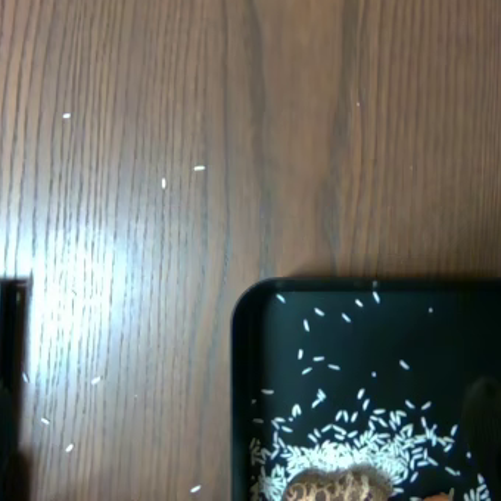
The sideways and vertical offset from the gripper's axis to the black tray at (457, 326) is 13 cm right and 10 cm down.
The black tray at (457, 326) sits 23 cm from the gripper's fingertips.
